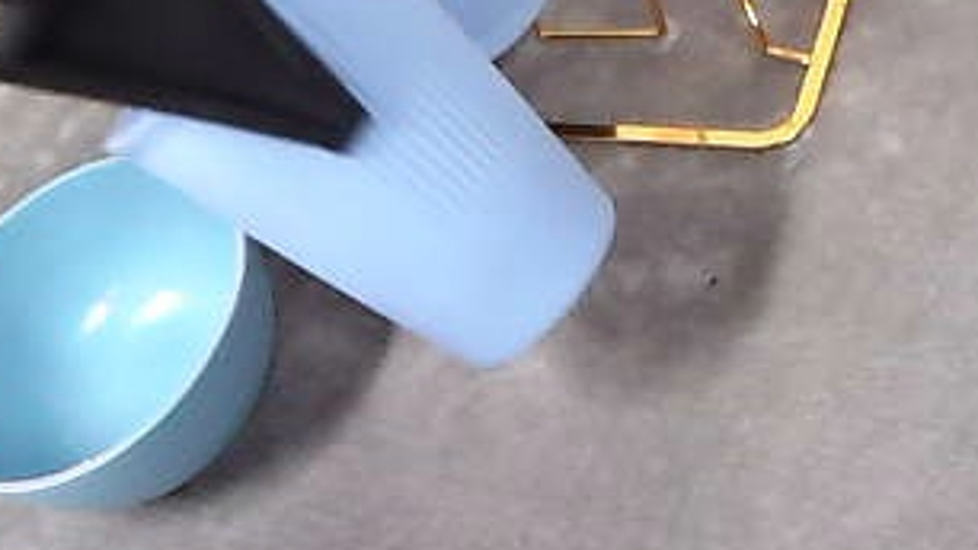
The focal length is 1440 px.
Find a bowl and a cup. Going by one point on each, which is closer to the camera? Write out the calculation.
Bowl: at (87, 362), depth ~ 48.0 cm
Cup: at (458, 219), depth ~ 31.1 cm
Comparison: 31.1 < 48.0
Closer to the camera: cup
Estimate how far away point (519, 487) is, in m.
0.400
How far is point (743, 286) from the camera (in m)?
0.406
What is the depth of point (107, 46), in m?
0.266
